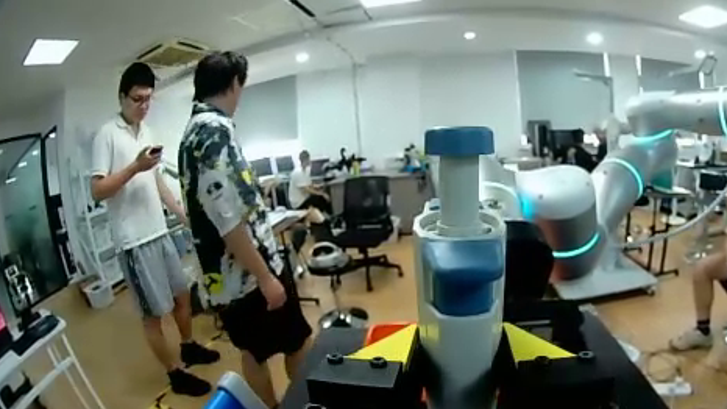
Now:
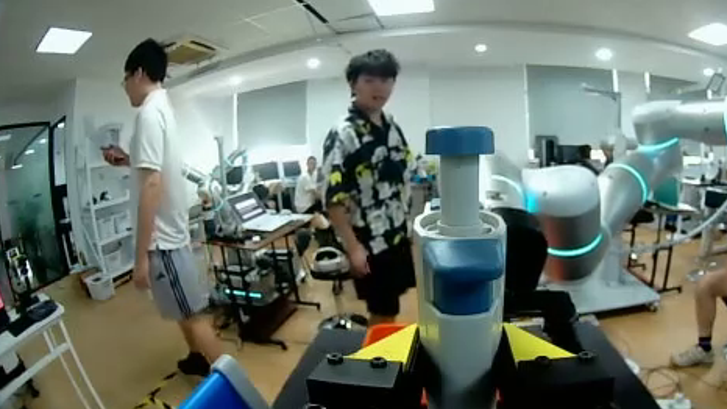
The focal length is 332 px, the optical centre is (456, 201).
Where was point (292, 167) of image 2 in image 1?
[285, 163]
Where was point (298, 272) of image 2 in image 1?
[296, 268]
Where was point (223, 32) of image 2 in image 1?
[210, 31]
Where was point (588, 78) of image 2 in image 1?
[579, 62]
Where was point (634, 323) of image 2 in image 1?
[632, 308]
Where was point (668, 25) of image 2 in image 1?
[658, 9]
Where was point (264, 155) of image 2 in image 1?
[256, 151]
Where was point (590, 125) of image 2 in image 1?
[582, 109]
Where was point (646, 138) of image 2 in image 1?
[640, 128]
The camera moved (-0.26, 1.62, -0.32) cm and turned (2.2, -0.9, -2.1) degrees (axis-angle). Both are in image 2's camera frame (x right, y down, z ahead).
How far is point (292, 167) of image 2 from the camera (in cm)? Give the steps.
Match in image 1: (285, 163)
Lens distortion: too large to triangulate
Depth by eye ~ 521.4 cm
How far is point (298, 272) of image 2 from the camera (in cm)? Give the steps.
Match in image 1: (296, 268)
Lens distortion: too large to triangulate
Depth by eye ~ 276.9 cm
